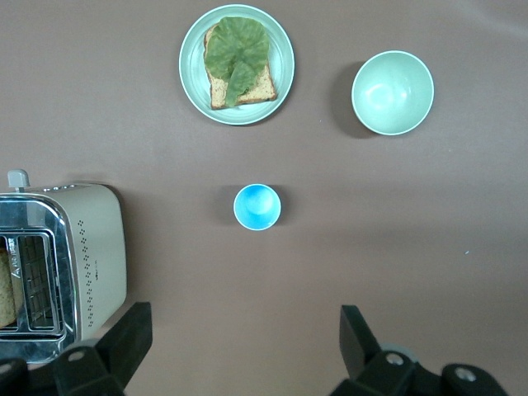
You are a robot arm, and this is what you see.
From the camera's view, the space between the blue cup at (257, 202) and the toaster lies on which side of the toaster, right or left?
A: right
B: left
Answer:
A
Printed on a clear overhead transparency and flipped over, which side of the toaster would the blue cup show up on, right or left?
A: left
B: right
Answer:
A
